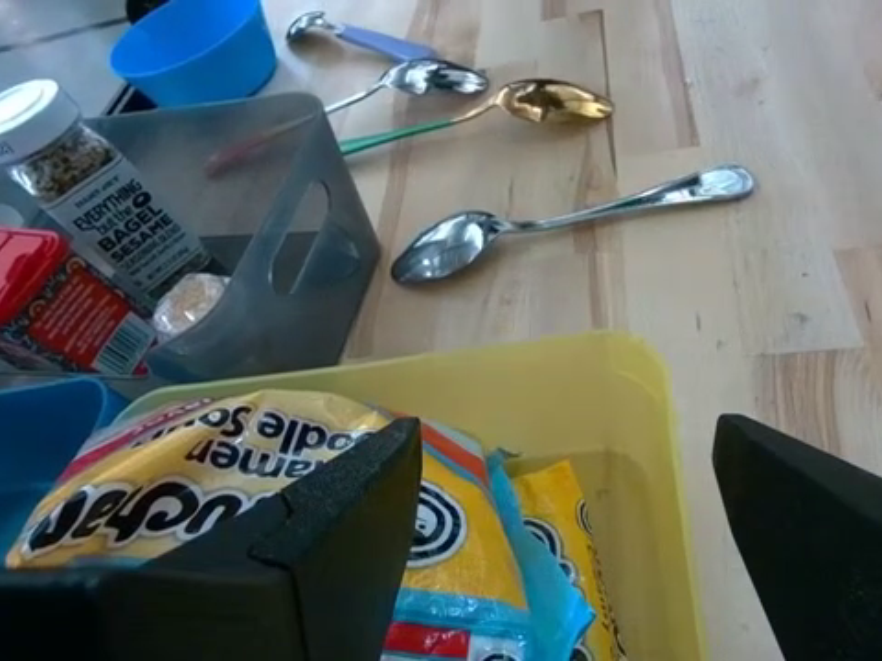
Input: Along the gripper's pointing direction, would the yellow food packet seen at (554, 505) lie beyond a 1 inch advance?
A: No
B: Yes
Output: B
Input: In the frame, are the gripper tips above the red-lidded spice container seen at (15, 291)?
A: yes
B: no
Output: B
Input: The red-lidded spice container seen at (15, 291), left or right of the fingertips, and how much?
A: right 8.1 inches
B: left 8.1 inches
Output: B
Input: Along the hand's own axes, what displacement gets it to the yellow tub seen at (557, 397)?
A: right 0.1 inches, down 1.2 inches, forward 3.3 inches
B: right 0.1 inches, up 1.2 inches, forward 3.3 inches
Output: A
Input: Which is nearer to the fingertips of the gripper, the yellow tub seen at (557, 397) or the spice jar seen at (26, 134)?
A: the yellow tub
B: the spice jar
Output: A
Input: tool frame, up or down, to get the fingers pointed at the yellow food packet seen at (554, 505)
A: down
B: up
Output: A
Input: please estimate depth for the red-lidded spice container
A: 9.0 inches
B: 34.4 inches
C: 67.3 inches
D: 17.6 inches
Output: A
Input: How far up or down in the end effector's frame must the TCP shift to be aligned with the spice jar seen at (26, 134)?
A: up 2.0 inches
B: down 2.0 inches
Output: A
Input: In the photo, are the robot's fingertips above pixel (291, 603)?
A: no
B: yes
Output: B
